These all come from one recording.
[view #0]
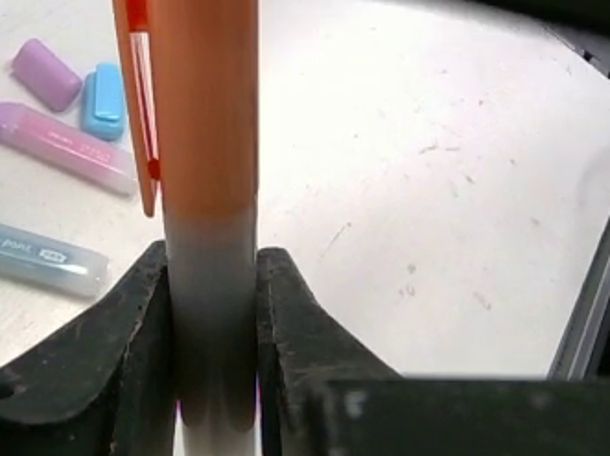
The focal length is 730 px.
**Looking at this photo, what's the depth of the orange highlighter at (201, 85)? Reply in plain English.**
The orange highlighter at (201, 85) sits about 8.7 cm away.

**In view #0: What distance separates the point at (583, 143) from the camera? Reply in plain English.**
Looks like 60.3 cm.

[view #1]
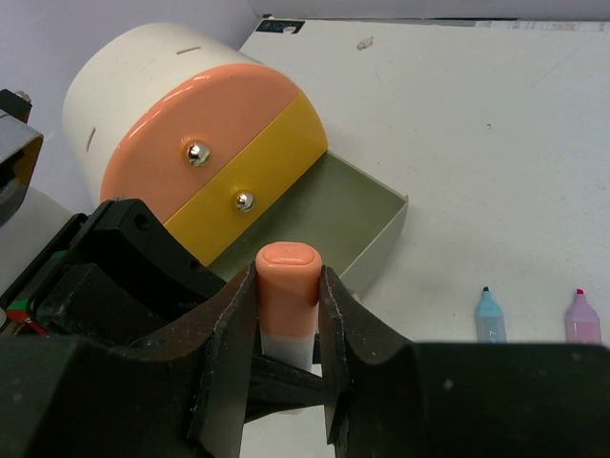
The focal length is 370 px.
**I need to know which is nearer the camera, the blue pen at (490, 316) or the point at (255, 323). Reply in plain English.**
Going with the point at (255, 323).

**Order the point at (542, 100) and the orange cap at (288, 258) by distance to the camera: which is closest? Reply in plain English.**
The orange cap at (288, 258) is in front.

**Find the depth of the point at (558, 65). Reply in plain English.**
Roughly 45.9 cm from the viewpoint.

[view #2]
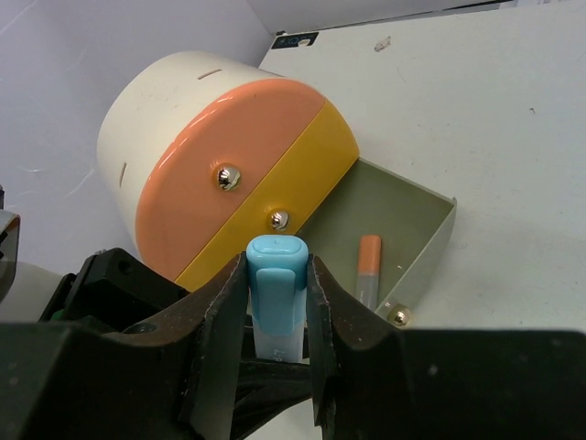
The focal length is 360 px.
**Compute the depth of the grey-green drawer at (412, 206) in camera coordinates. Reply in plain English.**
About 34.3 cm.

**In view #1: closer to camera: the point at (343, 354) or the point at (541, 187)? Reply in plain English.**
The point at (343, 354) is closer.

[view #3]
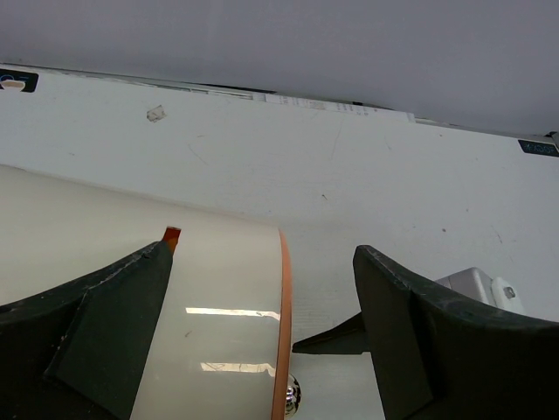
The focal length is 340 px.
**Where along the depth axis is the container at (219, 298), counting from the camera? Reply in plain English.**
Somewhere near 14.8 cm.

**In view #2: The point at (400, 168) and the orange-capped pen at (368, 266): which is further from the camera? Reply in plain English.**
The point at (400, 168), I'd say.

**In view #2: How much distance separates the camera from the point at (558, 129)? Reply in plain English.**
Depth: 37.9 cm.

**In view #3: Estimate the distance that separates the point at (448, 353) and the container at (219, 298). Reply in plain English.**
~9.9 cm

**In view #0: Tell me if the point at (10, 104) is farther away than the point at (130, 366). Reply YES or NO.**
YES.

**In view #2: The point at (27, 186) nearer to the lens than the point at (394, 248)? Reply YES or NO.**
NO.

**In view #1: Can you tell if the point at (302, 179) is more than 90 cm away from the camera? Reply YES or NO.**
NO.

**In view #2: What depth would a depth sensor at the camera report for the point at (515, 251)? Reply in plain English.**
Close to 34.8 cm.

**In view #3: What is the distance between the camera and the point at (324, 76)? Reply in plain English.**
The point at (324, 76) sits about 56.6 cm away.

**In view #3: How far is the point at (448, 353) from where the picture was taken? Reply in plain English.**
The point at (448, 353) sits about 6.8 cm away.

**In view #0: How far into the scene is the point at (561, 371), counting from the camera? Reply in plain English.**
It's about 47.1 cm away.

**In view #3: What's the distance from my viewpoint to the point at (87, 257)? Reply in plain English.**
I'd say 14.1 cm.

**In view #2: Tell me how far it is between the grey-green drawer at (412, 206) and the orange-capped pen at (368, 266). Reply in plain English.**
7.7 cm or so.

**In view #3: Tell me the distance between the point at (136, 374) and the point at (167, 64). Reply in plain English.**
Roughly 49.4 cm in a straight line.

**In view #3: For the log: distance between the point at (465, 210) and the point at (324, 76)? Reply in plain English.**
They're about 32.6 cm apart.

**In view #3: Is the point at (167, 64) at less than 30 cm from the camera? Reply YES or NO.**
NO.

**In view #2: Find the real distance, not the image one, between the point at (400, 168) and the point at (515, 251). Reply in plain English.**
That's roughly 16.7 cm.

